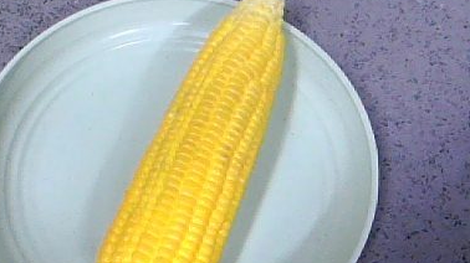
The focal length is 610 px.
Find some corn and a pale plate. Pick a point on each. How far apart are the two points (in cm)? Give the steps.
Corn: pixel (161, 253), depth ≈ 25.2 cm
Pale plate: pixel (66, 123), depth ≈ 32.2 cm
Offset across the image ≈ 8.0 cm
Depth offset = 32.2 - 25.2 = 7.0 cm
Distance = sqrt(offset across the image^2 + depth offset^2) = sqrt(8.0^2 + 7.0^2) = 10.6 cm
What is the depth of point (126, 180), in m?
0.312
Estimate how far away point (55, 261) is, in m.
0.292
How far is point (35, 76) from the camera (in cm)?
32.2
